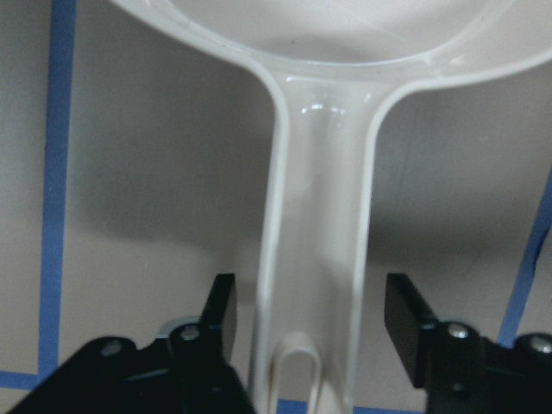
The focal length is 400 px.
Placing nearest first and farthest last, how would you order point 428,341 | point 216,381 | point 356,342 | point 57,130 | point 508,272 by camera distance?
point 216,381, point 428,341, point 356,342, point 57,130, point 508,272

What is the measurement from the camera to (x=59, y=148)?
177 millimetres

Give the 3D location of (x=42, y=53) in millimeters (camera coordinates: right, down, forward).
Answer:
(-102, -66, 171)

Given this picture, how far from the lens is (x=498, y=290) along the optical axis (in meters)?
0.202

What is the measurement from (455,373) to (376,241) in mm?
106

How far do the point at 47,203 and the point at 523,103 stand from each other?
22.7cm

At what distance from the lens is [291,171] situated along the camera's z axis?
0.532 feet

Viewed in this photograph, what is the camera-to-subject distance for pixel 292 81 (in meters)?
0.165

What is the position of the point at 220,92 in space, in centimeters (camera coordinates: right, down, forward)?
(-2.7, -5.1, 17.9)

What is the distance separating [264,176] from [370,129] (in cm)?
5.3

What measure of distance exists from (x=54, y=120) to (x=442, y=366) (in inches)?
6.97

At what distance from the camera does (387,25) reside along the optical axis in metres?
0.177

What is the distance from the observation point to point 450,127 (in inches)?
7.47

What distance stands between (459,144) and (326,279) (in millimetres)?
94

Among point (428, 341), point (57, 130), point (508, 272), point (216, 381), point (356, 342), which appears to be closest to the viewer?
point (216, 381)

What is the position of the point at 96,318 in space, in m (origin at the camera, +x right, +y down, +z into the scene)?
(-0.087, 0.053, 0.188)

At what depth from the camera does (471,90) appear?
18.8 cm

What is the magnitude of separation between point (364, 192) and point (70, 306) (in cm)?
14.4

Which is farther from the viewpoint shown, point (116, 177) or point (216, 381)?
point (116, 177)

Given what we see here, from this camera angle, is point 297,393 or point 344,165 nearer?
point 344,165

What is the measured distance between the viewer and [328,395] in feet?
0.510

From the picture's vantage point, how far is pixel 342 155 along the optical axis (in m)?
0.163
